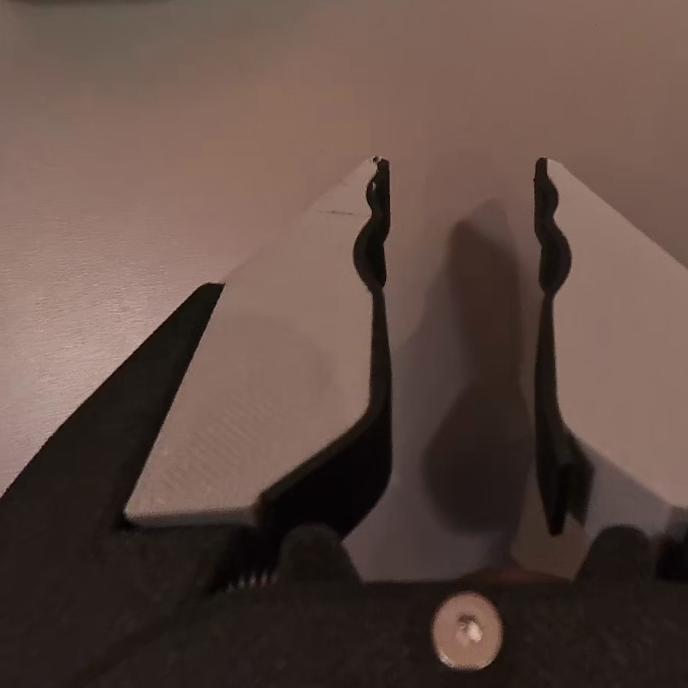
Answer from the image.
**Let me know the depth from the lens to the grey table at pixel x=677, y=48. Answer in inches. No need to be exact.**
around 7 in

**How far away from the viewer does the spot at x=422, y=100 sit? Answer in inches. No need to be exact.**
around 7 in

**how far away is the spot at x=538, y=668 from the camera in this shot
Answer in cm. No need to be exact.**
around 5 cm

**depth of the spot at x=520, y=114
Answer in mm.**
around 174 mm

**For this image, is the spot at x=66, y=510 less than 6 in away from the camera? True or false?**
true

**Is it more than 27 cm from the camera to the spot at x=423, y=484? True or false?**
false

